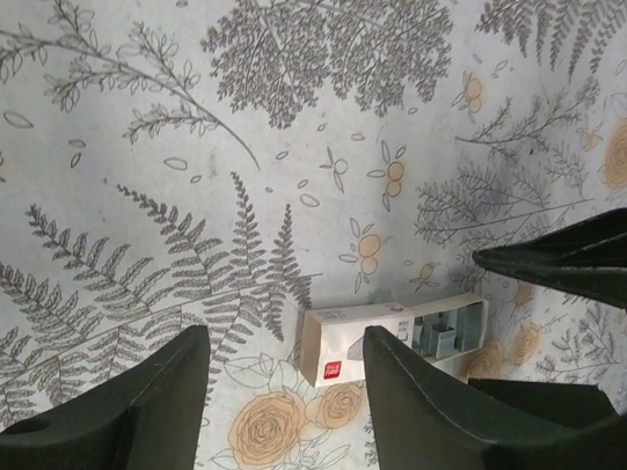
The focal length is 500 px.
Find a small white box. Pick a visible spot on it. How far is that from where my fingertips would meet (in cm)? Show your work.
Where the fingertips would meet: at (288, 329), depth: about 14.9 cm
Small white box: at (332, 365), depth: about 22.2 cm
Forward = object depth - fingertip depth = 22.2 - 14.9 = 7.3 cm
Right of the fingertips: about 1.8 cm
Down from the fingertips: about 2.5 cm
Straight-line distance = sqrt(forward^2 + right^2 + down^2) = sqrt(7.3^2 + 1.8^2 + 2.5^2) = 7.9 cm
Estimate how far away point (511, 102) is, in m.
0.26
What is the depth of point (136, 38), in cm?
16.3
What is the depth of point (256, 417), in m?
0.23
